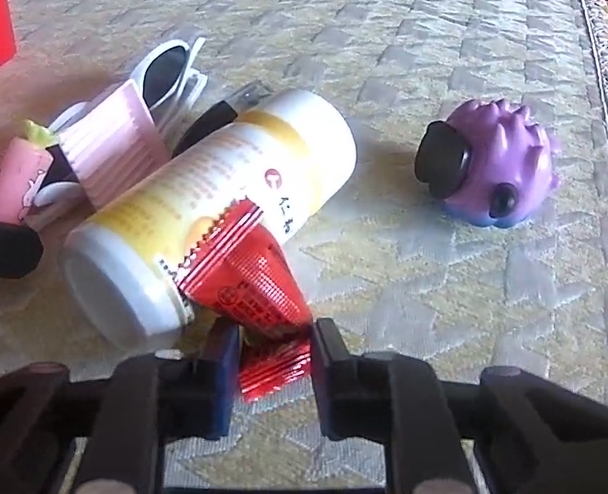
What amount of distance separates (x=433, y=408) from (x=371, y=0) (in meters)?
0.368

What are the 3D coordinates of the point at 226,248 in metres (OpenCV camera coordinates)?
(-0.019, 0.001, 0.144)

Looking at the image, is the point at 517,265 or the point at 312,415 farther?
the point at 517,265

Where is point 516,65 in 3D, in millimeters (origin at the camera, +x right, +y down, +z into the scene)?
(138, -113, 337)

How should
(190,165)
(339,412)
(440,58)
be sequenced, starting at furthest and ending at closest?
(440,58) > (190,165) > (339,412)

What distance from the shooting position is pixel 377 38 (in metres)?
0.344

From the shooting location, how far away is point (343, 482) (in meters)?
0.152

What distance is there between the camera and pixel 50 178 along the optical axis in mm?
197

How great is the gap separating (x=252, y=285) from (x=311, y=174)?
0.203ft

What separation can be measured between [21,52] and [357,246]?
242 mm

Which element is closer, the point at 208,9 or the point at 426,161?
the point at 426,161

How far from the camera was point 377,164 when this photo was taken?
0.252m

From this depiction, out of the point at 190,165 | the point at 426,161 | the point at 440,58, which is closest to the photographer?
the point at 190,165

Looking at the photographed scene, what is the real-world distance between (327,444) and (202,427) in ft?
0.238

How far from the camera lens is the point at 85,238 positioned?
0.495 feet

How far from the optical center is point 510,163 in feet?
0.646

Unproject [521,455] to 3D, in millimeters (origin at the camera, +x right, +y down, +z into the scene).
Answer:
(29, 28, 70)

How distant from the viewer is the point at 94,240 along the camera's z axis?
0.150 m

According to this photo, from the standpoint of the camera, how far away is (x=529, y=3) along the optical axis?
422 mm

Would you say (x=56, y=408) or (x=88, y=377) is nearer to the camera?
(x=56, y=408)

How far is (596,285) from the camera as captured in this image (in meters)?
0.210

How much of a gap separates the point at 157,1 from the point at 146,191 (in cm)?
25.8
